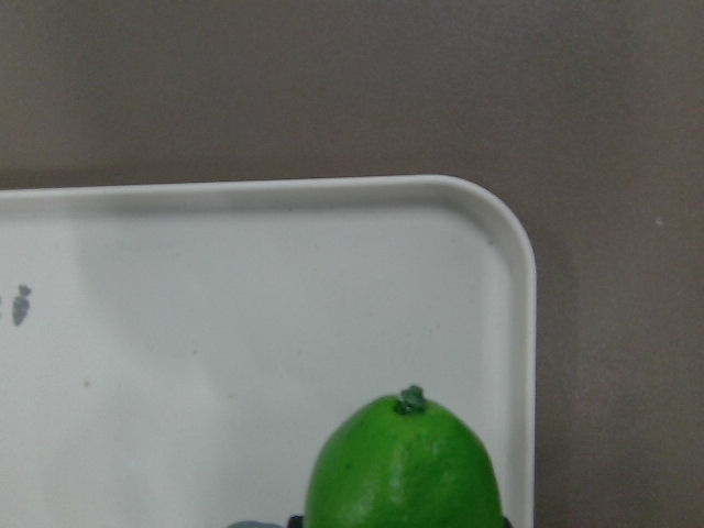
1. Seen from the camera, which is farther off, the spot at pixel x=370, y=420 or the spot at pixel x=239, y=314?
The spot at pixel x=239, y=314
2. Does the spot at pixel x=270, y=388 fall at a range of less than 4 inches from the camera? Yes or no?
No
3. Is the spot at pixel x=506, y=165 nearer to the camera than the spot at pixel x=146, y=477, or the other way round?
The spot at pixel x=506, y=165
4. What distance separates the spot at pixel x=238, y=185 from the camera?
Approx. 6.9 inches
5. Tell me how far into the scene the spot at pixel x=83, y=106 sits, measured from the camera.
Approx. 7.6 inches
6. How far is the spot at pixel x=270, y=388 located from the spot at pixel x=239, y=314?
Approx. 1.2 inches
